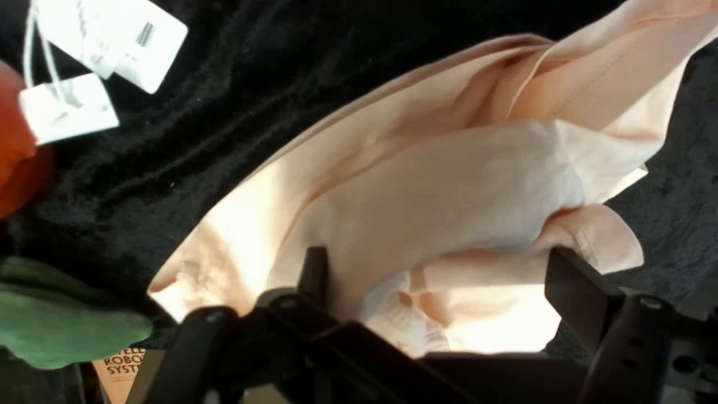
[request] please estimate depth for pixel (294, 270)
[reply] 16.4 cm
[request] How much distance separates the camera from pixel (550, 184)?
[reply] 14.8 cm
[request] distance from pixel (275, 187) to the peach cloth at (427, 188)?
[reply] 7.0 cm
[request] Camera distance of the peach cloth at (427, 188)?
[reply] 15.3 cm
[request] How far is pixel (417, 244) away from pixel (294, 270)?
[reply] 5.1 cm
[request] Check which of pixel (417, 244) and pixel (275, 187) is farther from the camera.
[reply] pixel (275, 187)
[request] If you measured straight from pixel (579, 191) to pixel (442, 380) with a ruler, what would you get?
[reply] 10.9 cm
